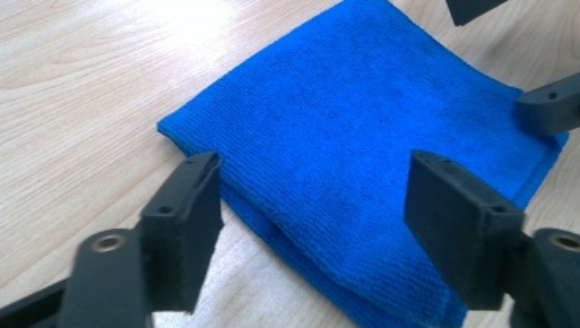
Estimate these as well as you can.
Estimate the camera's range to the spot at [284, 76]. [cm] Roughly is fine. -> 18
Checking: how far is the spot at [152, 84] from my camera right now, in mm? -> 192
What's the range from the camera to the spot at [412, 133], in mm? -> 170
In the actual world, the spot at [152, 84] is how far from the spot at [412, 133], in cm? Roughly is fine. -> 14
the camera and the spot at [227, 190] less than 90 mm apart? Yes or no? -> no
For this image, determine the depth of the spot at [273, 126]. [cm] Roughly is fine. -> 16
